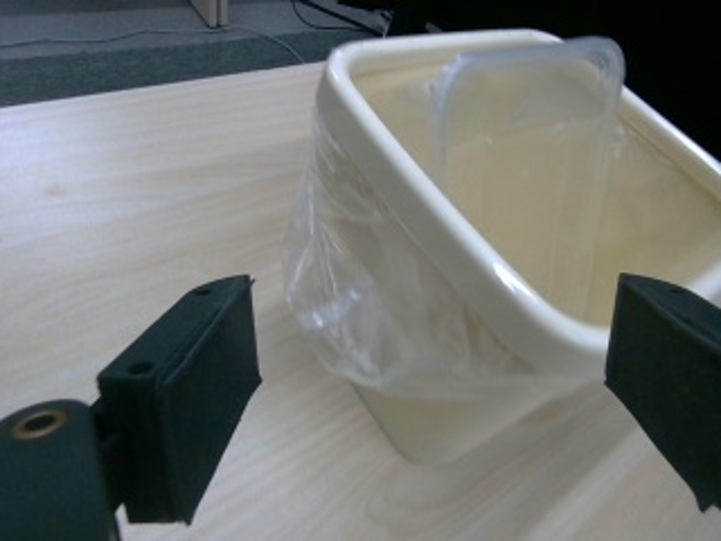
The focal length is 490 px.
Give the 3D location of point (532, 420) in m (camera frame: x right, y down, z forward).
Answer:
(0.103, 0.089, 0.284)

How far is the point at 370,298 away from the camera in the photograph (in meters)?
0.20

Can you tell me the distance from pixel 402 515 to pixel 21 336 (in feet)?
0.68

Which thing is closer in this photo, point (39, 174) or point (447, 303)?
point (447, 303)

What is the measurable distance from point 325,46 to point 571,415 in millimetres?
1703

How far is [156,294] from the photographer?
0.28m

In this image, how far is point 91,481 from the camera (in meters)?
0.05

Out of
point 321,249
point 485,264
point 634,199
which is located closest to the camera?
point 485,264

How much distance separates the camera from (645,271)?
232 mm

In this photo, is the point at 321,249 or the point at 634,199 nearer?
the point at 321,249

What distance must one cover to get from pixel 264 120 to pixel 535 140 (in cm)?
23.8

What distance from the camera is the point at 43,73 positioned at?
1.34 metres

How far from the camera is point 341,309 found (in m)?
0.20

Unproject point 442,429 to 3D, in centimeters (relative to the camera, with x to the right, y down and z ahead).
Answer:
(3.7, 7.2, 21.8)

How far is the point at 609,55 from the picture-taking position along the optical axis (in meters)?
0.21

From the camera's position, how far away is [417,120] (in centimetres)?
25.3

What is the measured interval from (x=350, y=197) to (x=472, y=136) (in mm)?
71
